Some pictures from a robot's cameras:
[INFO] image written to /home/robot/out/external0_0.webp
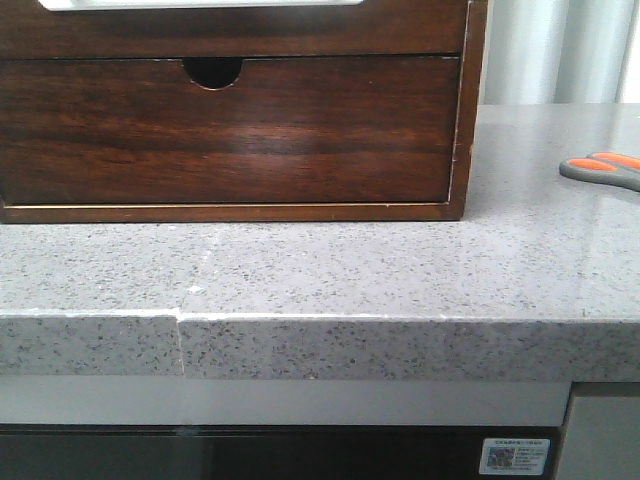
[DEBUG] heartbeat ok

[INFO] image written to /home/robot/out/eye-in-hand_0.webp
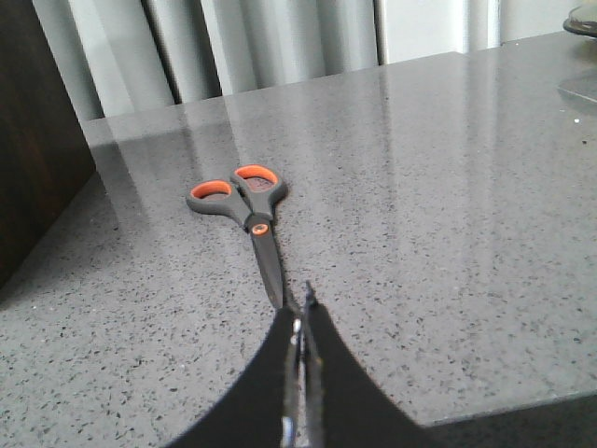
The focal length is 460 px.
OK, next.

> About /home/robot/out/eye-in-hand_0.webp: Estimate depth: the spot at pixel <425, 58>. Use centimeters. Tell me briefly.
About 76.3 cm from the camera.
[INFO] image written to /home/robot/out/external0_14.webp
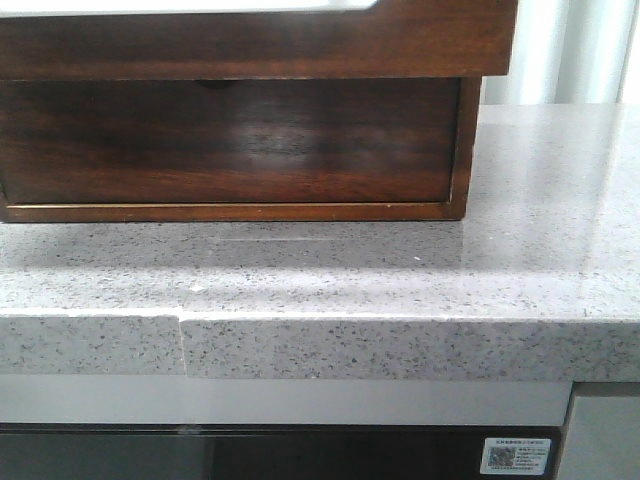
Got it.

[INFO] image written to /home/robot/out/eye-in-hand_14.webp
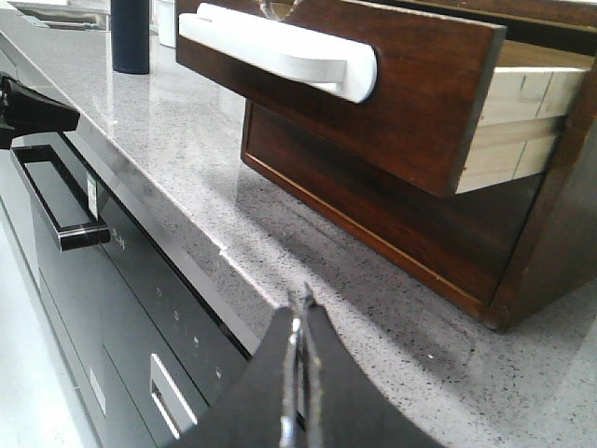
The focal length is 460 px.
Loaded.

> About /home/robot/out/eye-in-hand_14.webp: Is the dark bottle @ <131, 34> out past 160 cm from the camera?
No.
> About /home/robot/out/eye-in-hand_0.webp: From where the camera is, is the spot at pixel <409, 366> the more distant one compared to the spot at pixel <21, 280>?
No.
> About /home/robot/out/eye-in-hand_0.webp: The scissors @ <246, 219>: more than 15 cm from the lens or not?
Yes.
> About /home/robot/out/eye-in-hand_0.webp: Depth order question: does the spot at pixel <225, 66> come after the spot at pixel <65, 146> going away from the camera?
Yes.
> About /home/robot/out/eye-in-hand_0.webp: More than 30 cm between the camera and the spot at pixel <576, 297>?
No.
